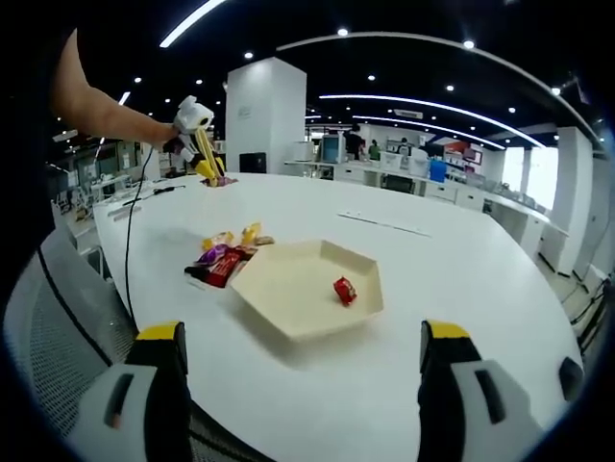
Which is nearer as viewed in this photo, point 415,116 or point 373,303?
point 373,303

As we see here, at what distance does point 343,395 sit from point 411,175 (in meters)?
2.492

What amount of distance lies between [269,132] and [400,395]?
3.094 metres

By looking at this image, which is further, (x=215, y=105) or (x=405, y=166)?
(x=215, y=105)

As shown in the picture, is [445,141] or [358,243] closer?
[358,243]

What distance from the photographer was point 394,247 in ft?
1.394

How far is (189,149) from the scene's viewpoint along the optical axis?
0.348 m

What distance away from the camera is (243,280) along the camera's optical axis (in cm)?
26.6

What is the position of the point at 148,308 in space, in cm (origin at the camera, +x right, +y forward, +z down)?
(-23.2, 22.1, 10.9)

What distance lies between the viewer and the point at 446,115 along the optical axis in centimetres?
415.0

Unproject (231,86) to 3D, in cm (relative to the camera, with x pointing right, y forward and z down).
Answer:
(-126.7, 264.0, -260.6)

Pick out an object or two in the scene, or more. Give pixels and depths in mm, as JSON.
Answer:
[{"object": "purple candy", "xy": [223, 180], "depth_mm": 399}, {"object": "tray", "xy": [279, 308], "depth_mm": 251}]

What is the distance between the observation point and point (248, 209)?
65.4cm

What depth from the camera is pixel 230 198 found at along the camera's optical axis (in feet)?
2.582

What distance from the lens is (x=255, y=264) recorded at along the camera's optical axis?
30.3 centimetres

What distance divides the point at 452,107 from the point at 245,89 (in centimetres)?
466.6

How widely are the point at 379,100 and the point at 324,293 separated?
610.4cm

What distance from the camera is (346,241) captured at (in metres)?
0.452
